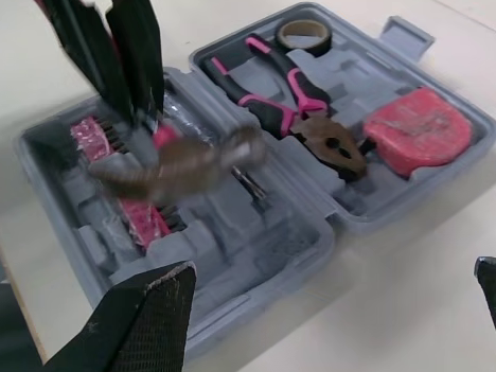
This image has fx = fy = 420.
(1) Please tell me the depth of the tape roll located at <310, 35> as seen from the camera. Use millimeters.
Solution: 325
